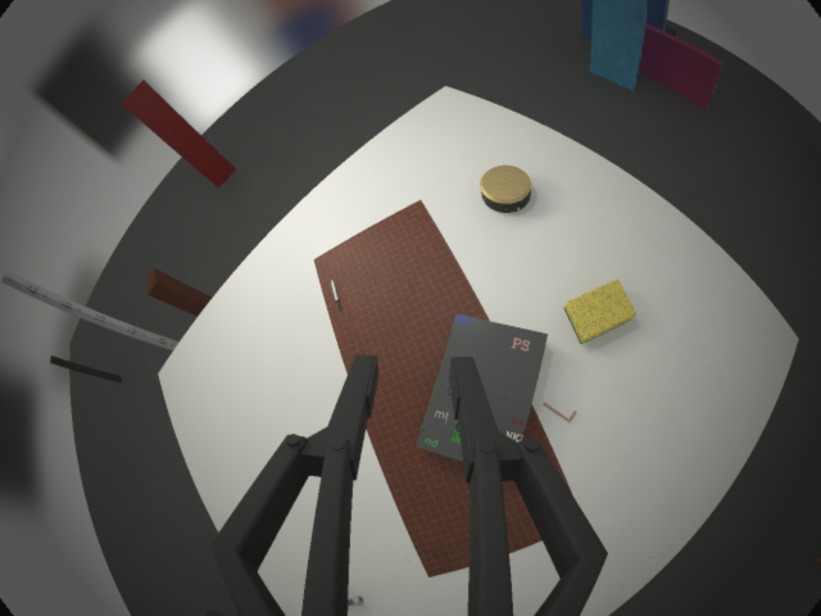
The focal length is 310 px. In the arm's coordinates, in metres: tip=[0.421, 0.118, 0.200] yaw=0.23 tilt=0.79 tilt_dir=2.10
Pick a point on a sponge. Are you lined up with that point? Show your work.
Sponge: pixel (599, 311)
Going straight down, the gripper lands at: (471, 396)
Error right in the picture ≈ 0.180 m
Error up in the picture ≈ 0.101 m
Picture right, in the arm's axes = (cos(yaw), sin(yaw)) = (cos(0.23), sin(0.23)) = (0.974, 0.228)
Picture up, in the arm's axes = (-sin(yaw), cos(yaw)) = (-0.228, 0.974)
Move = error right · picture right + error up · picture up = 0.180 · (0.974, 0.228) + 0.101 · (-0.228, 0.974) = (0.152, 0.139) m
Goal = tip + move = (0.421, 0.118) + (0.152, 0.139) = (0.573, 0.257) m
Length of the move = √(0.152² + 0.139²) = 0.206 m
Lined up (within 0.02 m)? 0.206 ≥ 0.02, so no
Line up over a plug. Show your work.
Plug: pixel (335, 294)
Going straight down, the gripper lands at: (471, 396)
Error right in the picture ≈ -0.225 m
Error up in the picture ≈ 0.168 m
Picture right, in the arm's axes = (cos(yaw), sin(yaw)) = (cos(0.23), sin(0.23)) = (0.974, 0.228)
Picture up, in the arm's axes = (-sin(yaw), cos(yaw)) = (-0.228, 0.974)
Move = error right · picture right + error up · picture up = -0.225 · (0.974, 0.228) + 0.168 · (-0.228, 0.974) = (-0.257, 0.112) m
Goal = tip + move = (0.421, 0.118) + (-0.257, 0.112) = (0.164, 0.230) m
Length of the move = √((-0.257)² + 0.112²) = 0.280 m
Lined up to begin with (within 0.02 m)? 0.280 ≥ 0.02, so no
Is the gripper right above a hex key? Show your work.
Hex key: pixel (561, 415)
Going straight down, the gripper lands at: (471, 396)
Error right in the picture ≈ 0.117 m
Error up in the picture ≈ -0.031 m
Picture right, in the arm's axes = (cos(yaw), sin(yaw)) = (cos(0.23), sin(0.23)) = (0.974, 0.228)
Picture up, in the arm's axes = (-sin(yaw), cos(yaw)) = (-0.228, 0.974)
Move = error right · picture right + error up · picture up = 0.117 · (0.974, 0.228) + (-0.031) · (-0.228, 0.974) = (0.121, -0.004) m
Goal = tip + move = (0.421, 0.118) + (0.121, -0.004) = (0.542, 0.114) m
Length of the move = √(0.121² + (-0.004)²) = 0.121 m
Lined up (within 0.02 m)? 0.121 ≥ 0.02, so no
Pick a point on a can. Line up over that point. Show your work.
Can: pixel (506, 189)
Going straight down, the gripper lands at: (471, 396)
Error right in the picture ≈ 0.072 m
Error up in the picture ≈ 0.310 m
Picture right, in the arm's axes = (cos(yaw), sin(yaw)) = (cos(0.23), sin(0.23)) = (0.974, 0.228)
Picture up, in the arm's axes = (-sin(yaw), cos(yaw)) = (-0.228, 0.974)
Move = error right · picture right + error up · picture up = 0.072 · (0.974, 0.228) + 0.310 · (-0.228, 0.974) = (-0.001, 0.318) m
Goal = tip + move = (0.421, 0.118) + (-0.001, 0.318) = (0.420, 0.436) m
Length of the move = √((-0.001)² + 0.318²) = 0.318 m
Lined up to begin with (within 0.02 m)? 0.318 ≥ 0.02, so no
